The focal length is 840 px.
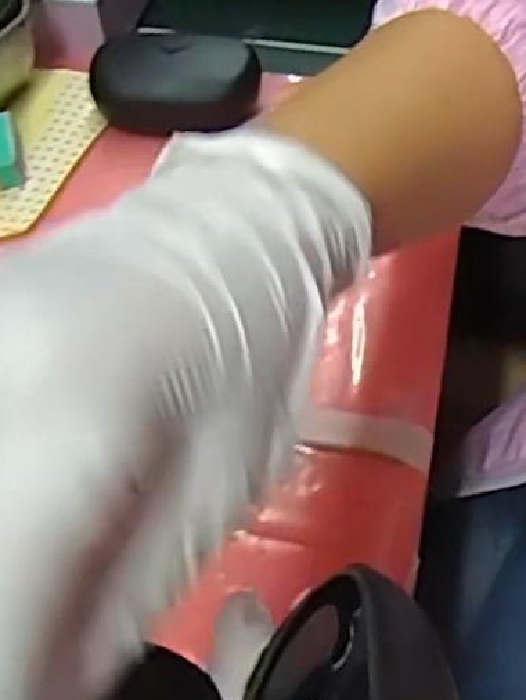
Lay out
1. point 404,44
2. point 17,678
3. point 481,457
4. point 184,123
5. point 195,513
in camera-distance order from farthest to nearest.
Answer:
point 184,123, point 481,457, point 404,44, point 195,513, point 17,678

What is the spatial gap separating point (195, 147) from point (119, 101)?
230 mm

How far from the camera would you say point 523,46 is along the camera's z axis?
0.859ft

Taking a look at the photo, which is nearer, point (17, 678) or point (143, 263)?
point (17, 678)

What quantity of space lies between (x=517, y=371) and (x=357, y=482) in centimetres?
32.8

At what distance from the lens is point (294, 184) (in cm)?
19.2

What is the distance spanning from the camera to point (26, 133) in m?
0.430

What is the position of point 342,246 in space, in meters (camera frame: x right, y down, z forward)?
(0.019, -0.024, 0.197)

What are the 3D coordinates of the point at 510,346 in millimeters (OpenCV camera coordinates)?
(180, -2, 605)

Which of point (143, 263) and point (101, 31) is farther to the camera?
point (101, 31)

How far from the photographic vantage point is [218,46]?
16.67 inches

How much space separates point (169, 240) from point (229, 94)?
0.876 ft

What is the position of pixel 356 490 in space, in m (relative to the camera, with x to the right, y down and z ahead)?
(0.035, 0.052, 0.314)

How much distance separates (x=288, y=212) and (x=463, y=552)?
0.270 m

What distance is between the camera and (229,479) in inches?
6.36

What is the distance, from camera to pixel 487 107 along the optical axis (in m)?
0.259

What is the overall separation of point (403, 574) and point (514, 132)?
16.0cm

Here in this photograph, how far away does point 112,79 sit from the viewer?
0.415 metres

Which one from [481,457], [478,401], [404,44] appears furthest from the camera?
[478,401]

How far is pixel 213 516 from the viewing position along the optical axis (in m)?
0.160

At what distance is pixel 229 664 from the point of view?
20.0 cm

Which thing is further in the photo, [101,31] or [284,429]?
[101,31]
